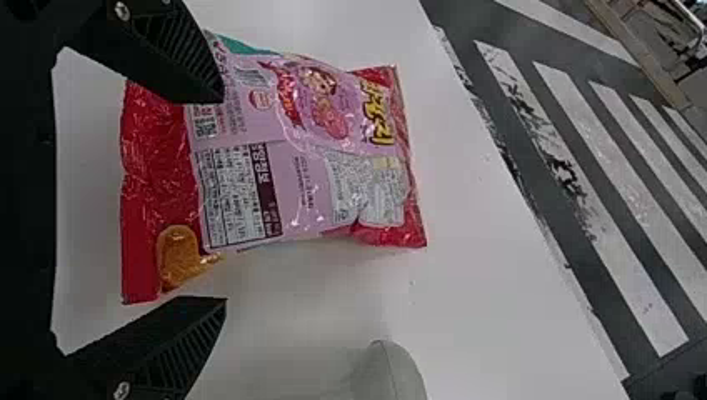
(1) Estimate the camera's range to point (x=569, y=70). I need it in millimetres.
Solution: 3472 mm.
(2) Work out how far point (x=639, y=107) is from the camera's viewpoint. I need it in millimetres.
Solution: 4014 mm.
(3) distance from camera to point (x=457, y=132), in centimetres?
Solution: 45.4 cm.
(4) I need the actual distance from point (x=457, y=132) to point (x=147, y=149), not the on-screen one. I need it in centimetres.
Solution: 35.5 cm.
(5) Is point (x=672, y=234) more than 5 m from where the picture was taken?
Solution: Nope.
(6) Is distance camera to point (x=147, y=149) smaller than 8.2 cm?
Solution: Nope.
